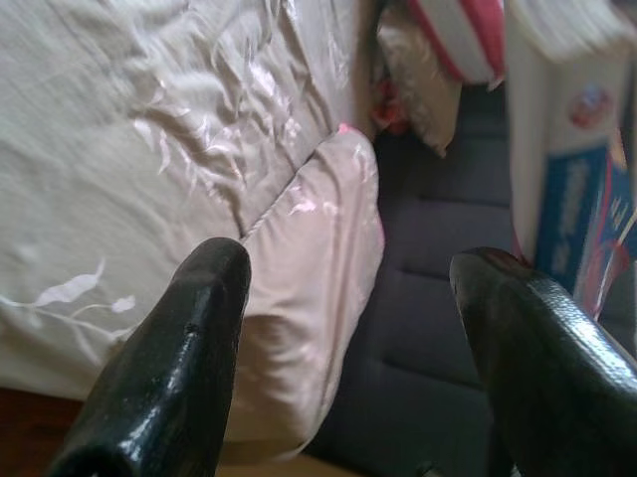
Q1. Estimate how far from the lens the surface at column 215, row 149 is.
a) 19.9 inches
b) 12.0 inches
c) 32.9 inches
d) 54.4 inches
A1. a

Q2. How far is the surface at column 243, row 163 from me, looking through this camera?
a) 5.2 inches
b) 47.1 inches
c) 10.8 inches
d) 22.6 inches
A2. d

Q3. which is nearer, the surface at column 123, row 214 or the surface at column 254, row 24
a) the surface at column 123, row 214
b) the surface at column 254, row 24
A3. a

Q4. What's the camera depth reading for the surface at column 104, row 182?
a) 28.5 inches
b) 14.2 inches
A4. b

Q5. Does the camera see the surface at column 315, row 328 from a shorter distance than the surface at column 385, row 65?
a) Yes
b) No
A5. a

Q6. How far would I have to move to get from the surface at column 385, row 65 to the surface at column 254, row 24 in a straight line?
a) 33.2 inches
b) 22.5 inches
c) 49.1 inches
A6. b

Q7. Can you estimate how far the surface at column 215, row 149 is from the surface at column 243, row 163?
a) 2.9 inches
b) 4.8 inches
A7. a

